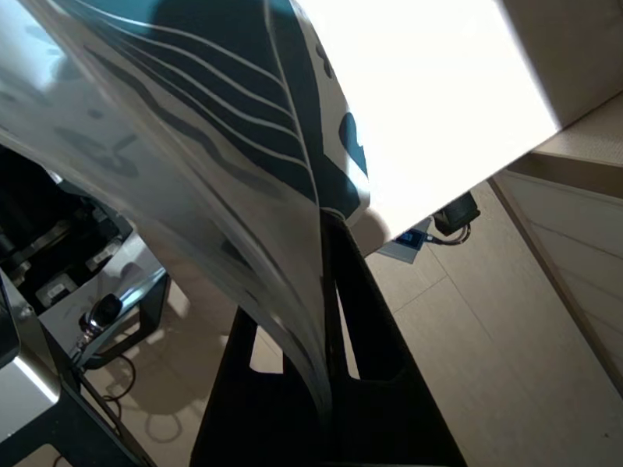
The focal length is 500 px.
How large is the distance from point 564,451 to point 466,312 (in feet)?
1.702

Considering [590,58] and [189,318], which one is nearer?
[590,58]

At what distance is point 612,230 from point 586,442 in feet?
2.812

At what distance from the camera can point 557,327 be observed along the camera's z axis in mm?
1309

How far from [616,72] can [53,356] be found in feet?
1.445

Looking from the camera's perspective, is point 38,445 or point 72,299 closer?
point 38,445

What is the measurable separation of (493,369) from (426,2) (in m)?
1.243

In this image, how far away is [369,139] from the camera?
0.251 meters

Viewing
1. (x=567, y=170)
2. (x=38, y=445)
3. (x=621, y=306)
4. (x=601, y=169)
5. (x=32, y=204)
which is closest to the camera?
(x=601, y=169)

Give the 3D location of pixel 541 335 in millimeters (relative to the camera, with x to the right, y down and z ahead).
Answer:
(568, 255, 1311)

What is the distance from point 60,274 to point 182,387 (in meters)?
0.425

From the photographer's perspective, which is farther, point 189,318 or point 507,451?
point 507,451

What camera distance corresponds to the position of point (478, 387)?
4.374ft

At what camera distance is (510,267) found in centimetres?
124.7

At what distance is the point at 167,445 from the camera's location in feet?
3.659

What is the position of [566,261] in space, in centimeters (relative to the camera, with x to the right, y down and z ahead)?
(52.4, 5.8, 109.8)

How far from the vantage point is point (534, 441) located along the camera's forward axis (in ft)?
4.580

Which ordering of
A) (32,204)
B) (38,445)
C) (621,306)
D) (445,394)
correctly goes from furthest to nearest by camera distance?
(445,394) → (621,306) → (32,204) → (38,445)

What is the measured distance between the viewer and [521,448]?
4.585 ft

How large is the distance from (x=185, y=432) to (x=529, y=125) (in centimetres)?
107.2

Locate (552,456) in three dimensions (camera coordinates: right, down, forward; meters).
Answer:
(0.645, 0.602, 1.414)

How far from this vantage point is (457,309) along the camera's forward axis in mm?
1267

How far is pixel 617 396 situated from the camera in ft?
4.610
